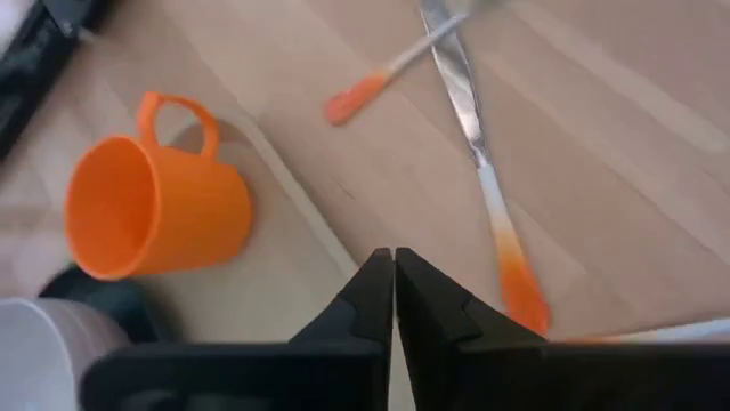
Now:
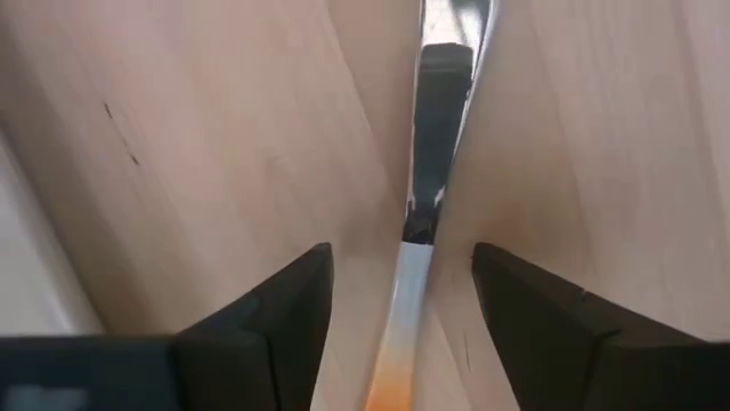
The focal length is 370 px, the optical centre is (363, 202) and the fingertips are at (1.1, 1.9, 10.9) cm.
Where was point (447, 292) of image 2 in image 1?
[508, 182]
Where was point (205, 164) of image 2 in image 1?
[382, 184]
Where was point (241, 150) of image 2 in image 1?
[395, 170]
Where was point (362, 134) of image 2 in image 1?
[442, 140]
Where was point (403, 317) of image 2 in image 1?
[494, 204]
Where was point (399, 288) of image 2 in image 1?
[485, 189]
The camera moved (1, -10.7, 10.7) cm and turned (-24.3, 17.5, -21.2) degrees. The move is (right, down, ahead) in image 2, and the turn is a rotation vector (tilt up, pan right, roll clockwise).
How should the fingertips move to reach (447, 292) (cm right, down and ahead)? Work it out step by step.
In image 1: (508, 182)
Lens distortion: small
Corrected for the turn = (508, 182) rotated by (24.3, -17.5, 21.2) degrees = (423, 58)
Shift in y = 58 - 292 = -234 px
Pixels from centre = 58 - 202 = -144 px
Depth = (focal length · move down - pixels from centre · move ahead) / shift = (370 · (-10.7) - (-144) · 10.7) / (-234) = (-3959 - (-1540.8)) / (-234) = -2418.2 / (-234) = 10.3 cm
Right of the camera = (x - centre x) · depth / focal length = (447 - 363) · 10.3 / 370 = 2.3 cm
Down from the camera = (y - centre y) · depth / focal length = (292 - 202) · 10.3 / 370 = 2.5 cm
Offset = (right, down, depth) - fingertips = (2.3, 2.5, 10.3) - (1.1, 1.9, 10.9) = (1.2, 0.6, -0.6) cm
Would the fingertips close on that exact spot? yes
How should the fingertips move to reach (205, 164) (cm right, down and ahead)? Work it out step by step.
In image 1: (382, 184)
Lens distortion: small
Corrected for the turn = (382, 184) rotated by (24.3, -17.5, 21.2) degrees = (302, -1)
Shift in y = -1 - 164 = -165 px
Pixels from centre = -1 - 202 = -203 px
Depth = (focal length · move down - pixels from centre · move ahead) / shift = (370 · (-10.7) - (-203) · 10.7) / (-165) = (-3959 - (-2172.1)) / (-165) = -1786.9 / (-165) = 10.8 cm
Right of the camera = (x - centre x) · depth / focal length = (205 - 363) · 10.8 / 370 = -4.6 cm
Down from the camera = (y - centre y) · depth / focal length = (164 - 202) · 10.8 / 370 = -1.1 cm
Offset = (right, down, depth) - fingertips = (-4.6, -1.1, 10.8) - (1.1, 1.9, 10.9) = (-5.7, -3.0, -0.1) cm
Would the fingertips close on that exact spot? no
